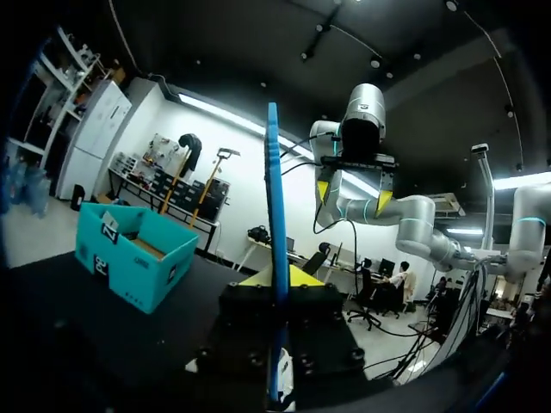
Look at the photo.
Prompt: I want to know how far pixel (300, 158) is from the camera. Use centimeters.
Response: 349.5 cm

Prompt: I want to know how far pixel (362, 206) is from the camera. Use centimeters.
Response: 63.6 cm

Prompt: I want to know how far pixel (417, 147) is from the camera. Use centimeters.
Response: 263.7 cm

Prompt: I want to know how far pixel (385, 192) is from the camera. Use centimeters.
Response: 24.0 cm

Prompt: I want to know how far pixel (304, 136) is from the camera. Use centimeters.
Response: 336.7 cm

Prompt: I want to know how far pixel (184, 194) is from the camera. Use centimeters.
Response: 260.9 cm

